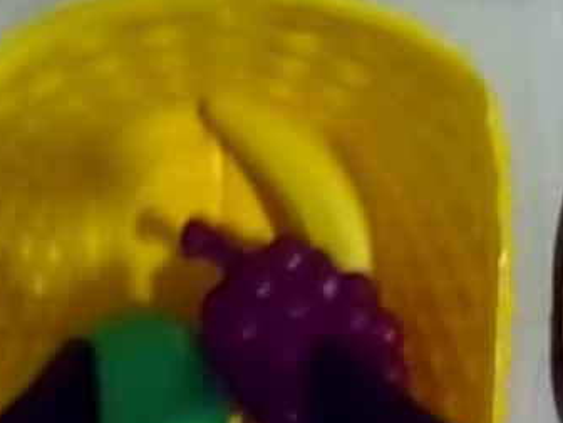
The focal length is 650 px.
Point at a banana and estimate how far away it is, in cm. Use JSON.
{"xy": [280, 153], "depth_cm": 28.9}
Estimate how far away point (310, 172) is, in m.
0.287
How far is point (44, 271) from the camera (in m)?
0.274
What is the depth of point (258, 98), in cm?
28.8
